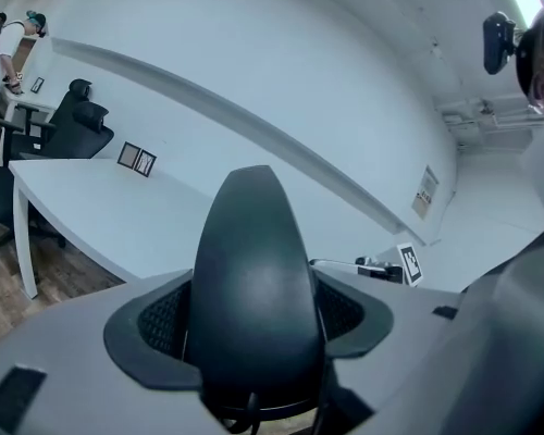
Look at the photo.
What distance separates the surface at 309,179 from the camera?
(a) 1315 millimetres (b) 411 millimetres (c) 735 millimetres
(a) 1315 millimetres
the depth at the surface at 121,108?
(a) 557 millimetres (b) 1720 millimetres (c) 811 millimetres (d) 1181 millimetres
(c) 811 millimetres
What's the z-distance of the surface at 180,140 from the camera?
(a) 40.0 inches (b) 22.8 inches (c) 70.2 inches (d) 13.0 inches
(a) 40.0 inches
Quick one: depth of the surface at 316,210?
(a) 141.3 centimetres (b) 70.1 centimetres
(a) 141.3 centimetres
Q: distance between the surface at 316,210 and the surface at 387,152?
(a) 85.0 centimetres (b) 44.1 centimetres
(a) 85.0 centimetres
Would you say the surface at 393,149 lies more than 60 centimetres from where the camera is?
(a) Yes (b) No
(a) Yes
